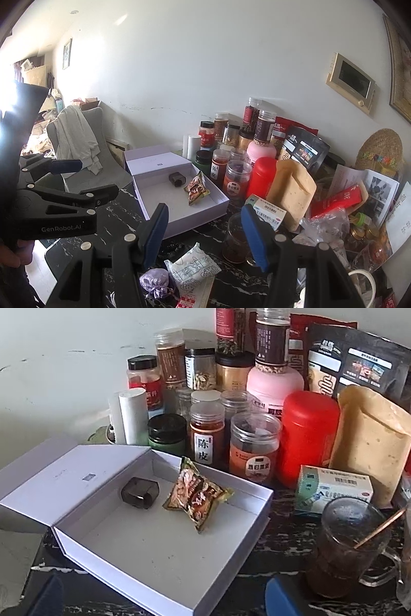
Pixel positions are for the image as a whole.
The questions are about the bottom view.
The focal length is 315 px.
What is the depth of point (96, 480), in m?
0.498
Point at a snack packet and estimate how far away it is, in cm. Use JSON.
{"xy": [197, 496], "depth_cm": 46.5}
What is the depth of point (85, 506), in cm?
46.2
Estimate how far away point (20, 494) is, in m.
0.559
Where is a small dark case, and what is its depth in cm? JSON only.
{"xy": [136, 491], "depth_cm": 51.0}
